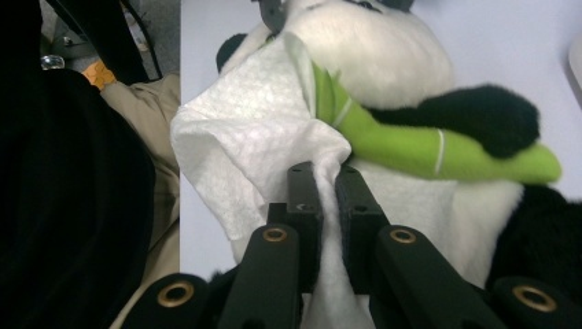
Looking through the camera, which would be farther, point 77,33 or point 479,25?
point 77,33

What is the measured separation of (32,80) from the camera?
0.977 ft

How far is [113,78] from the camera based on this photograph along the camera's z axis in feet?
3.646

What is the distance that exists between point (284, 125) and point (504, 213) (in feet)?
0.331

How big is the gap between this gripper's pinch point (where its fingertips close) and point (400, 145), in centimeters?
3.6

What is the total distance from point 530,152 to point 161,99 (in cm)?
36.8

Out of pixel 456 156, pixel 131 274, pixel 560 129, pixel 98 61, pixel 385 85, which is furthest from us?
pixel 98 61

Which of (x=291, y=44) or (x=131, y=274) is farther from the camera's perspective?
(x=131, y=274)

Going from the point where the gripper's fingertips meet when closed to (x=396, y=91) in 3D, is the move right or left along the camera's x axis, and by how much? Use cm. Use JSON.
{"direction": "right", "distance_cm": 3.7}

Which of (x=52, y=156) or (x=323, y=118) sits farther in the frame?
(x=52, y=156)

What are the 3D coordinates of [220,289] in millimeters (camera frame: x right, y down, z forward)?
(-14, 26, 60)

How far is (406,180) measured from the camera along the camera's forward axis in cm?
12.1

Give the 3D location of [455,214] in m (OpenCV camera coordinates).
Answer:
(0.067, 0.021, 0.121)

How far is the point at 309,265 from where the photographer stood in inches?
3.09

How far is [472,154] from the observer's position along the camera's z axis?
0.362 feet

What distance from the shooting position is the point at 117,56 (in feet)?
1.661

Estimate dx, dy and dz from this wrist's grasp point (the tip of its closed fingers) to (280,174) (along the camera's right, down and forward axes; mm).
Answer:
(-13, -3, 0)

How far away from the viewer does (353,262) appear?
0.078 meters

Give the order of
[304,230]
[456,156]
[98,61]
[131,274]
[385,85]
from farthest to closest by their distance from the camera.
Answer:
[98,61] → [131,274] → [385,85] → [456,156] → [304,230]

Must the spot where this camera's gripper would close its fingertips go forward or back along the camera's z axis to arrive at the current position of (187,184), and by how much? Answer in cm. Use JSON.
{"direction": "forward", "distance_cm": 11.4}

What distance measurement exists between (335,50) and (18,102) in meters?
0.314

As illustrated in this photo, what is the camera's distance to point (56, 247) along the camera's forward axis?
25.5 centimetres

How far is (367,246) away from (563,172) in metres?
0.218

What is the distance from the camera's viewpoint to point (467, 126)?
11.3 centimetres

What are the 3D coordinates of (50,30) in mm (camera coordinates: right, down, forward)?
(-1005, -559, 1237)

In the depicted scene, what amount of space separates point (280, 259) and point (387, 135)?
75 millimetres

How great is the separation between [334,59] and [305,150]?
4.6 cm
